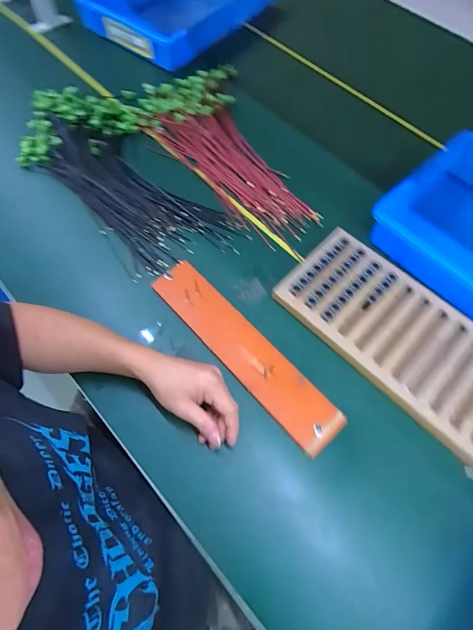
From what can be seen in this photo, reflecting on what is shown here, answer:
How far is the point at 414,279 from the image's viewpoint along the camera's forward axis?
563mm

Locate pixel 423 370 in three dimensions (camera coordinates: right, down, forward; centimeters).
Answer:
(26.0, 7.7, 49.4)

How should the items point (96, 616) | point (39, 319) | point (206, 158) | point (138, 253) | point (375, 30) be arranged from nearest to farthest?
point (96, 616), point (39, 319), point (138, 253), point (206, 158), point (375, 30)

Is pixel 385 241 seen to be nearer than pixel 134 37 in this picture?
Yes

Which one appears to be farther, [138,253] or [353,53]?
[353,53]

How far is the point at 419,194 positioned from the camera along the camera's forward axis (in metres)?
0.586

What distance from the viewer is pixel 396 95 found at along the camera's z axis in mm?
1077

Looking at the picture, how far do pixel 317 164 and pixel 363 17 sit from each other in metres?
0.507

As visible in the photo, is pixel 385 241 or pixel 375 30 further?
pixel 375 30

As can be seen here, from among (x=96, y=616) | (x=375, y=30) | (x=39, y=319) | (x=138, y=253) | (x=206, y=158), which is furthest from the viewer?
(x=375, y=30)

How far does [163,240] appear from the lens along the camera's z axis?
589 mm

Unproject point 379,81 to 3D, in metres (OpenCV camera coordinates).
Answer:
(0.424, -0.694, 1.054)

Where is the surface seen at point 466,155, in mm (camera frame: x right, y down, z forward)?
(406, -281, 627)

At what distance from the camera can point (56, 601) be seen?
0.234m

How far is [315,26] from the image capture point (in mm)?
923

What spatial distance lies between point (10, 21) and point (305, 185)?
74.2cm

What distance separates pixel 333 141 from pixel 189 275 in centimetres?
65.3

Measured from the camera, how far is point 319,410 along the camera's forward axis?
481 mm

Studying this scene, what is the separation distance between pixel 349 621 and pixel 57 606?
0.353 m

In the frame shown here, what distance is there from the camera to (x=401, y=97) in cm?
107.9

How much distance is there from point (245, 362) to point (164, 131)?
1.536 feet

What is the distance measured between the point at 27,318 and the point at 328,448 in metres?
0.444

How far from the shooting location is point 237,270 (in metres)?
0.575
